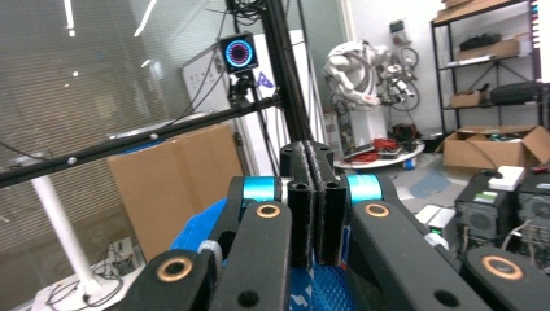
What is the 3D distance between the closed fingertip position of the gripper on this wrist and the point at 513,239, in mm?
1646

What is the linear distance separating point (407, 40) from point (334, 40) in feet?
2.582

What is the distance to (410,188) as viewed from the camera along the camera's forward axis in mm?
2328

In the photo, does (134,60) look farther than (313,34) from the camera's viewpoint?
No

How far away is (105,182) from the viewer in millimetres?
2102

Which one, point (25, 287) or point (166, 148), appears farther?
point (25, 287)

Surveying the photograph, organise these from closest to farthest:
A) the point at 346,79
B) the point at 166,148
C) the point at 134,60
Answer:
the point at 166,148
the point at 134,60
the point at 346,79

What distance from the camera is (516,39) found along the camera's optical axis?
2.351 metres

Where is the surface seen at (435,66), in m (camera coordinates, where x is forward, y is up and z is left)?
(2.745, 0.866, -1.568)

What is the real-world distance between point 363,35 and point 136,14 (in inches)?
97.80

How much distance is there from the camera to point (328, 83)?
2.768 metres

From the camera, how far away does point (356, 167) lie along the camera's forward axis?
2763 mm

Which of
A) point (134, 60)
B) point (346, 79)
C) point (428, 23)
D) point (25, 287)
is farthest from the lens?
point (428, 23)

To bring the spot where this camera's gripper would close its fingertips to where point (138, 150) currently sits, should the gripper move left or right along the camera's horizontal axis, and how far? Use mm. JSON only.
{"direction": "left", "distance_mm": 783}

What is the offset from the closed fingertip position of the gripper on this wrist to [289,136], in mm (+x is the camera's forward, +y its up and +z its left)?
(1241, 94, -62)

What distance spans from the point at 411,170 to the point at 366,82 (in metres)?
0.960

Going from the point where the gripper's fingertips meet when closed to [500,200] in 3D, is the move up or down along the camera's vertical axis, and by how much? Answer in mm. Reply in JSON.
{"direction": "down", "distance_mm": 191}

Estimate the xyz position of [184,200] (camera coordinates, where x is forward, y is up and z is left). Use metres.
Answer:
(1.734, -0.278, 0.555)

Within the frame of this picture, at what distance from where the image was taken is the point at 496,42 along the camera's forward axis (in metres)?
2.488

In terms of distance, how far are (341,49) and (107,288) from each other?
2703 mm

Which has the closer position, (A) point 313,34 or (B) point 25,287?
(B) point 25,287

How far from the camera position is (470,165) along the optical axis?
2195 mm

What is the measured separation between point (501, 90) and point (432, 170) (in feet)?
2.781

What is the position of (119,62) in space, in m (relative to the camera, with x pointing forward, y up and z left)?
(2.244, 0.739, 1.241)

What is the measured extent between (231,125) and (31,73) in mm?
1415

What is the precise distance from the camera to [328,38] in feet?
10.466

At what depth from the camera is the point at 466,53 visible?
8.668 feet
